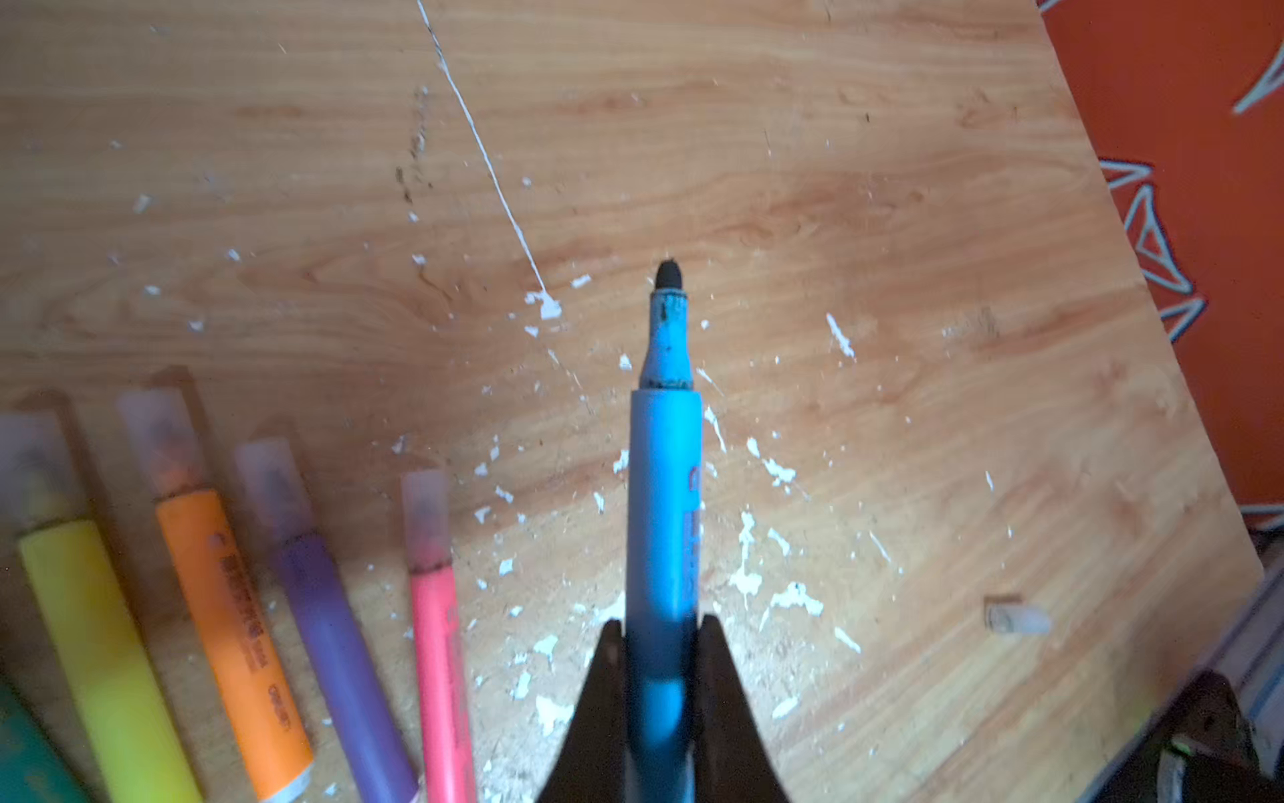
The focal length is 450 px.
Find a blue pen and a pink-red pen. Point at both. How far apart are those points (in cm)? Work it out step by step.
Blue pen: pixel (662, 578), depth ~ 7.9 cm
Pink-red pen: pixel (443, 692), depth ~ 16.4 cm
Gap across the image ~ 10.7 cm
Depth gap = 16.4 - 7.9 = 8.5 cm
Distance = sqrt(gap across the image**2 + depth gap**2) = sqrt(10.7**2 + 8.5**2) = 13.7 cm
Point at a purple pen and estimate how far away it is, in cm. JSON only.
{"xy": [350, 695], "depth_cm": 15.3}
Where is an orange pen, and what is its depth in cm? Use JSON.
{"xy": [221, 597], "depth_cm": 14.5}
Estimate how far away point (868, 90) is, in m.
0.325
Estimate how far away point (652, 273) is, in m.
0.237
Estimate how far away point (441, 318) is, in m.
0.197
